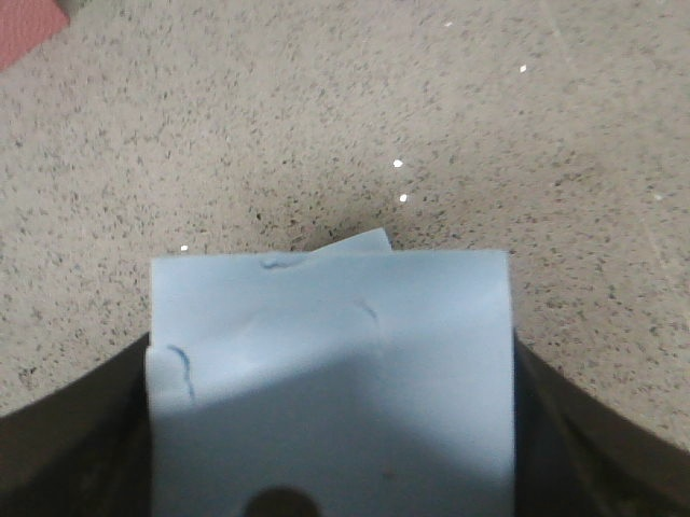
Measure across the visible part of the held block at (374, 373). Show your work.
Real span ≈ 6.1 cm
Endpoints: (146, 373), (513, 373)
Span in the image = 513 - 146 = 367 px
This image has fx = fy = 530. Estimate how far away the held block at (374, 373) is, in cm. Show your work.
Distance = focal length × real span / span in the image = 530 × 6.1 / 367 = 8.8 cm
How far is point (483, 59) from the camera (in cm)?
26.4
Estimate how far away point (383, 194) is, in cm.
24.6
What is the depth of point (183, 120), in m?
0.251
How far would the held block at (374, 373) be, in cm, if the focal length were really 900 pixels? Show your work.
Distance = focal length × real span / span in the image = 900 × 6.1 / 367 = 15.0 cm
